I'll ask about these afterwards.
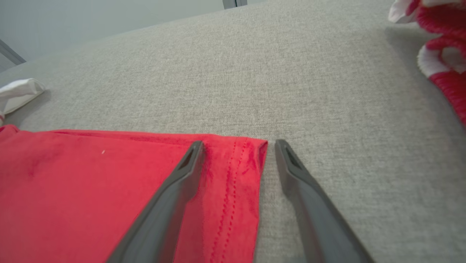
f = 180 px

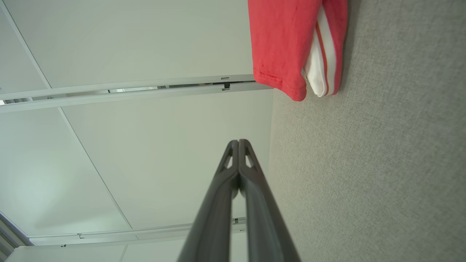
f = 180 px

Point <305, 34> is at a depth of seventeen centimetres.
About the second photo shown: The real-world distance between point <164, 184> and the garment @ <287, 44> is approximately ninety-eight centimetres.
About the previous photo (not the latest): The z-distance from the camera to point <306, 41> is fifteen centimetres.
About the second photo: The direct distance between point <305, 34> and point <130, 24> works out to sixty-seven centimetres.
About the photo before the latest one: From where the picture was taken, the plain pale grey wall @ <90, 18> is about sixty-one centimetres away.
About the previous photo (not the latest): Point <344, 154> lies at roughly nine centimetres from the camera.
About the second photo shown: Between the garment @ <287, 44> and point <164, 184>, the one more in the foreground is the garment @ <287, 44>.
